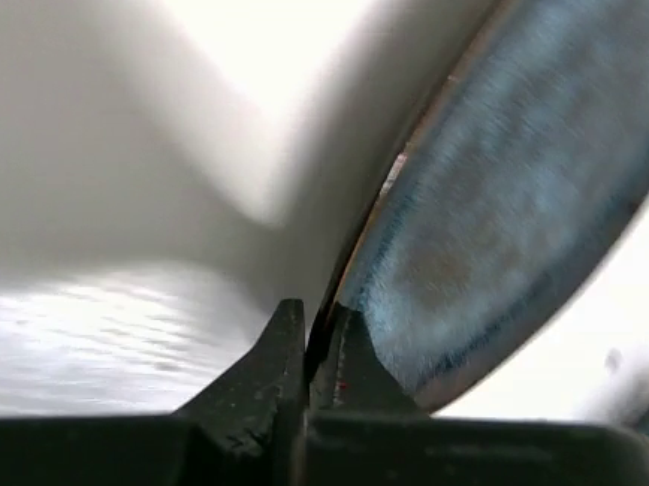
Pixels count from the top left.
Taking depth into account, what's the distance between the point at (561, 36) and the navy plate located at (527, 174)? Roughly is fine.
4 centimetres
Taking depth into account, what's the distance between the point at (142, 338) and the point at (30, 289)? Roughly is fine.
3 centimetres
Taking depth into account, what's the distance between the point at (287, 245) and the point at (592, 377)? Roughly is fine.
37 centimetres
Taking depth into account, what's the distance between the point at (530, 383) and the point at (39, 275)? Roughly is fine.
31 centimetres
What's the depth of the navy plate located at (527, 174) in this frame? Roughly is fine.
18 centimetres
